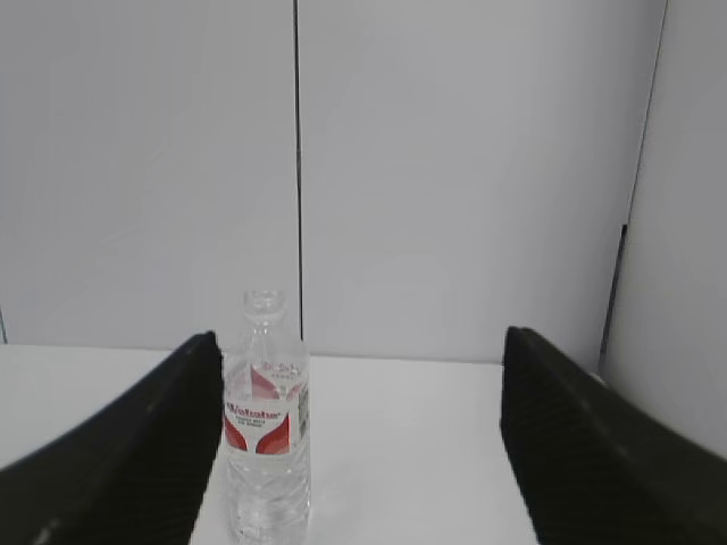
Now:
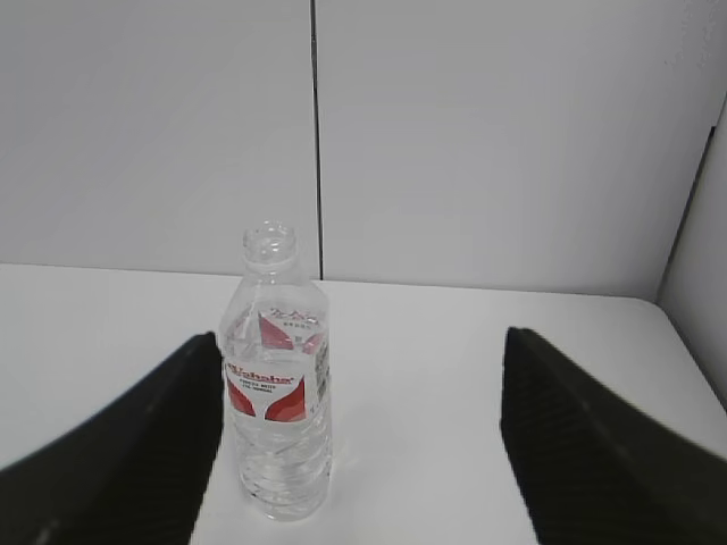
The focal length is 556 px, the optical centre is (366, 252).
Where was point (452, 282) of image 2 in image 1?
[419, 356]
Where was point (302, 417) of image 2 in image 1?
[286, 450]
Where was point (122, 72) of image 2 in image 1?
[137, 177]
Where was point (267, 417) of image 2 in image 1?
[257, 451]
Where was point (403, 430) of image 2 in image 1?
[375, 481]
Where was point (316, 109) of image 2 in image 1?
[299, 207]
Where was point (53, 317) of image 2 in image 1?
[57, 391]
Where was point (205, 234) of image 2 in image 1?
[198, 316]
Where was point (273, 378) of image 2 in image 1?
[263, 413]
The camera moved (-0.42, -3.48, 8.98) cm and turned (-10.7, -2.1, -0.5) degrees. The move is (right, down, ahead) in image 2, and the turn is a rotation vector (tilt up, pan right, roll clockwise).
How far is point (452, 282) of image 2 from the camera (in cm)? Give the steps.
Same point in image 1: (419, 356)
Lens distortion: small
With the camera's turn undone = (419, 356) rotated by (10.7, 2.1, 0.5) degrees = (438, 252)
Parallax in y = 252 − 282 = -30 px
Pixels from centre = 252 − 252 = 0 px
Depth = (focal length × move down − pixels from centre × move ahead) / parallax = (556 × (-3.48) − 0 × 8.98) / (-30) = (-1934.88 − 0) / (-30) = -1934.88 / (-30) = 64.5 cm
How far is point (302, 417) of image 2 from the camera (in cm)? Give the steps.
Same point in image 1: (286, 450)
Lens distortion: small
With the camera's turn undone = (286, 450) rotated by (10.7, 2.1, 0.5) degrees = (309, 338)
Parallax in y = 338 − 417 = -79 px
Pixels from centre = 338 − 252 = 86 px
Depth = (focal length × move down − pixels from centre × move ahead) / parallax = (556 × (-3.48) − 86 × 8.98) / (-79) = (-1934.88 − 772.28) / (-79) = -2707.16 / (-79) = 34.3 cm
